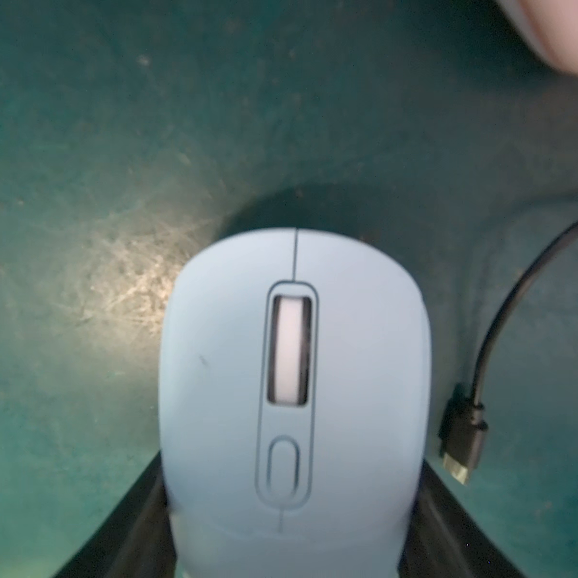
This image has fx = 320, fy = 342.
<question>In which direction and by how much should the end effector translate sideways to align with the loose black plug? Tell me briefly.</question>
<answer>For the loose black plug: 2.3 inches to the right.</answer>
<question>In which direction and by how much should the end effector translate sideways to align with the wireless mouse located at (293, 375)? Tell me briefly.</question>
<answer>For the wireless mouse: 0.1 inches to the right.</answer>
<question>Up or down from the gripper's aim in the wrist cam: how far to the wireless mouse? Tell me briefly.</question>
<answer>Should be 1.7 inches up.</answer>
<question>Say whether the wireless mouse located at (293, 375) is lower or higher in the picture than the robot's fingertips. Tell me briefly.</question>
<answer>The wireless mouse located at (293, 375) is higher in the picture.</answer>
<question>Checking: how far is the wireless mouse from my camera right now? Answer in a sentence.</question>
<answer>I'd estimate 2.6 inches.</answer>
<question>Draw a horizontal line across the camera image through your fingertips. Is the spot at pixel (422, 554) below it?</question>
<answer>Yes.</answer>
